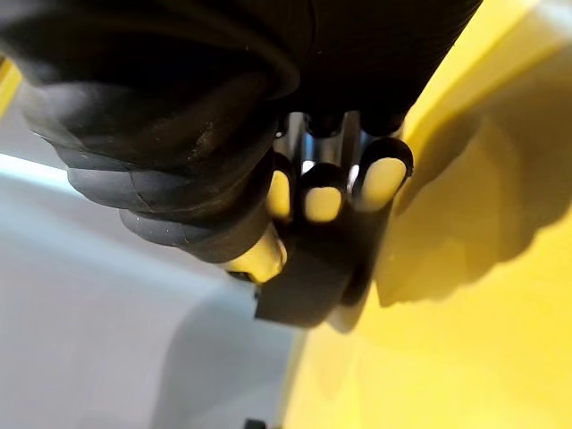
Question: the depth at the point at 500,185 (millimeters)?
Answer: Depth: 97 mm.

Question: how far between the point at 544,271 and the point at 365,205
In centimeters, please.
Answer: Around 6 cm.

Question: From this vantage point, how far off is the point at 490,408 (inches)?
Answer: About 3 in.

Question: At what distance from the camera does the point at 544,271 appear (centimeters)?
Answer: 8 cm from the camera.

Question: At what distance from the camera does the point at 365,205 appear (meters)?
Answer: 0.12 m.

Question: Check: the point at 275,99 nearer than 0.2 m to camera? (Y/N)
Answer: Y

